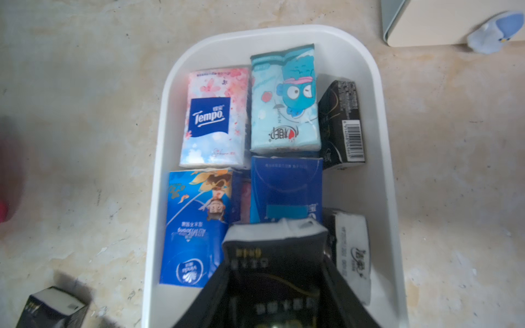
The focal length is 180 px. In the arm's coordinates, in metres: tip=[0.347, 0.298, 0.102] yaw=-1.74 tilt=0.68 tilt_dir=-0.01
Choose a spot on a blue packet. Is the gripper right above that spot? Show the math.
Blue packet: pixel (203, 192)
Spot straight below the gripper: (269, 265)
Offset right in the image ≈ -0.050 m
Offset up in the image ≈ 0.036 m
Image right, in the arm's axes = (cos(yaw), sin(yaw)) = (cos(-1.74), sin(-1.74)) = (-0.168, -0.986)
Image up, in the arm's axes = (-sin(yaw), cos(yaw)) = (0.986, -0.168)
Move = offset right * image right + offset up * image up = -0.050 * (-0.168, -0.986) + 0.036 * (0.986, -0.168) = (0.044, 0.043) m
Goal = tip + move = (0.347, 0.298) + (0.044, 0.043) = (0.391, 0.341) m
Length of the move = sqrt(0.044^2 + 0.043^2) = 0.062 m
Lined up (within 0.02 m)? 0.062 >= 0.02, so no
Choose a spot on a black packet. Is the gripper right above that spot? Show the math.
Black packet: pixel (340, 116)
Spot straight below the gripper: (269, 265)
Offset right in the image ≈ 0.050 m
Offset up in the image ≈ 0.091 m
Image right, in the arm's axes = (cos(yaw), sin(yaw)) = (cos(-1.74), sin(-1.74)) = (-0.168, -0.986)
Image up, in the arm's axes = (-sin(yaw), cos(yaw)) = (0.986, -0.168)
Move = offset right * image right + offset up * image up = 0.050 * (-0.168, -0.986) + 0.091 * (0.986, -0.168) = (0.081, -0.065) m
Goal = tip + move = (0.347, 0.298) + (0.081, -0.065) = (0.428, 0.233) m
Length of the move = sqrt(0.081^2 + (-0.065)^2) = 0.104 m
Lined up (within 0.02 m)? 0.104 >= 0.02, so no
